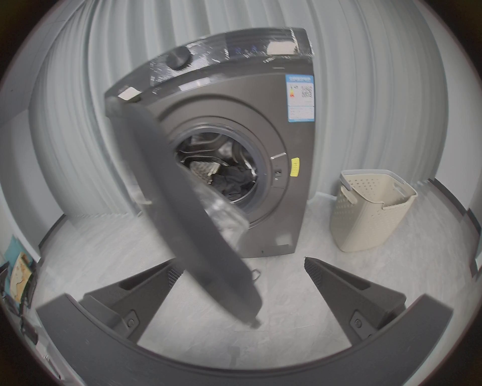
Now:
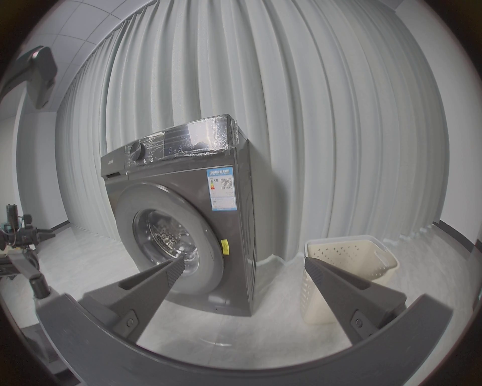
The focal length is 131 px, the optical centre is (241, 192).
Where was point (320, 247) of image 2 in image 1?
[351, 178]
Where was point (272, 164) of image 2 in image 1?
hidden
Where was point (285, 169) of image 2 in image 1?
hidden
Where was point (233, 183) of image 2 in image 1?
[313, 92]
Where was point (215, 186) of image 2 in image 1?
[294, 94]
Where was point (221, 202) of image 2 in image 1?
[299, 112]
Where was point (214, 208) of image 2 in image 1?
[290, 119]
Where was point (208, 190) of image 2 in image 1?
[285, 98]
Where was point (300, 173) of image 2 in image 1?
[324, 109]
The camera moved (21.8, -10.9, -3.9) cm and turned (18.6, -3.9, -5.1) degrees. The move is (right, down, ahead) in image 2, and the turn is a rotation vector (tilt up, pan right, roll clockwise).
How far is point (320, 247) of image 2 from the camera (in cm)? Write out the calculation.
In image 1: (351, 178)
Lens distortion: too large to triangulate
Depth by eye ≈ 52.9 cm
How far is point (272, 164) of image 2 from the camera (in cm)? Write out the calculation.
In image 1: hidden, so can't triangulate
Depth by eye ≈ 74.7 cm
